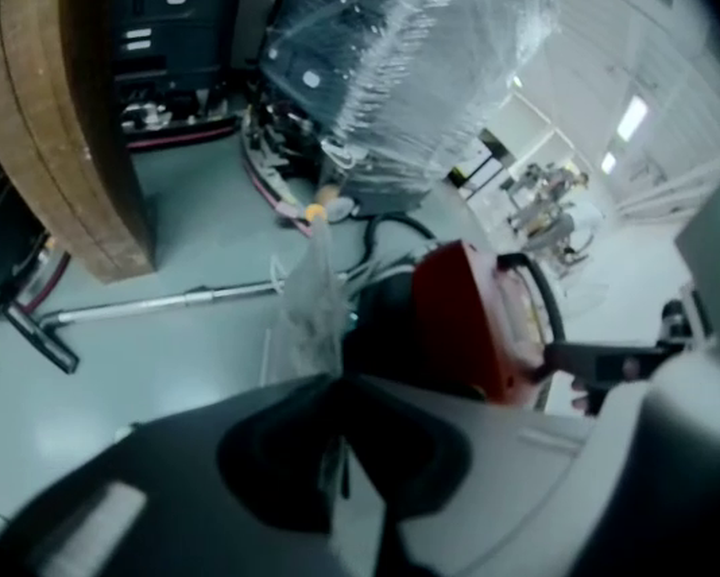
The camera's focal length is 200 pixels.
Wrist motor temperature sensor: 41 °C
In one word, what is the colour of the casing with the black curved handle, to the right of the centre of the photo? Red
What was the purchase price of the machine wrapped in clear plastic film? The price of the wrapped machine cannot be determined from the photo.
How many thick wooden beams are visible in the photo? One wooden beam
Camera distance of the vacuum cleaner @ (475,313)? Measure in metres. 0.143 m
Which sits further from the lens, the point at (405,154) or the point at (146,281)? The point at (405,154)
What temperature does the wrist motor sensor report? 41 °C
